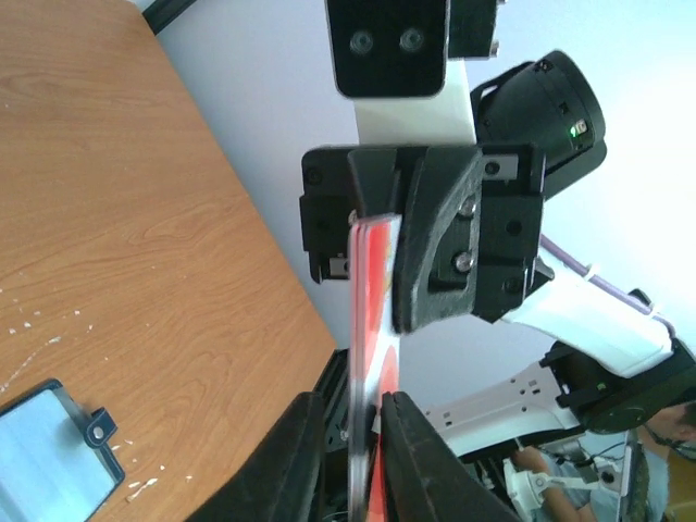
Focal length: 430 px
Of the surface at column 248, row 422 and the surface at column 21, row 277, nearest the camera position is the surface at column 21, row 277.
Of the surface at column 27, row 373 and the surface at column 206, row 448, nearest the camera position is the surface at column 27, row 373.
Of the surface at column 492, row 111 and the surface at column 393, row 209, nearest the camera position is the surface at column 393, row 209.
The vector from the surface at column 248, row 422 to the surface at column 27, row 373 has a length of 25.7 cm.
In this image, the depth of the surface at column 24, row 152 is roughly 41.3 cm.
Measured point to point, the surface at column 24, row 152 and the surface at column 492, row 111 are 43.6 cm apart.
